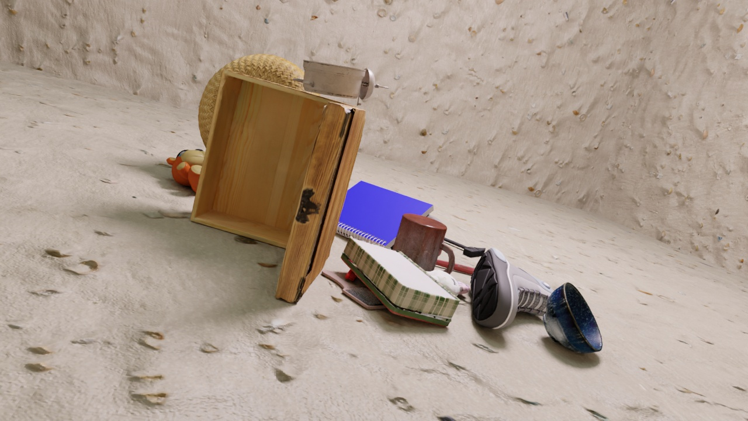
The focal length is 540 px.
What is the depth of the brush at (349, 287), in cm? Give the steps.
Edges: (327, 270), (378, 309)
True span across the line of sight ≈ 10.0 cm
Span in pixels = √((378 - 327)² + (309 - 270)²) = 64 px
Depth = focal length × true span / span in pixels = 540 × 10.0 / 64 = 84.4 cm
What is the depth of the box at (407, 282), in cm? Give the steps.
Edges: (347, 242), (449, 323)
True span across the line of sight ≈ 20.5 cm
Span in pixels = √((449 - 347)² + (323 - 242)²) = 130 px
Depth = focal length × true span / span in pixels = 540 × 20.5 / 130 = 85.2 cm
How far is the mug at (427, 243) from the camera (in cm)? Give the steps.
Edges: (394, 240), (454, 260)
True span across the line of sight ≈ 11.9 cm
Span in pixels = √((454 - 394)² + (260 - 240)²) = 63 px
Depth = focal length × true span / span in pixels = 540 × 11.9 / 63 = 102.0 cm
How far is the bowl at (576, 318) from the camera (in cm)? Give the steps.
Edges: (559, 287), (595, 352)
True span across the line of sight ≈ 11.9 cm
Span in pixels = √((595 - 559)² + (352 - 287)²) = 74 px
Depth = focal length × true span / span in pixels = 540 × 11.9 / 74 = 86.8 cm
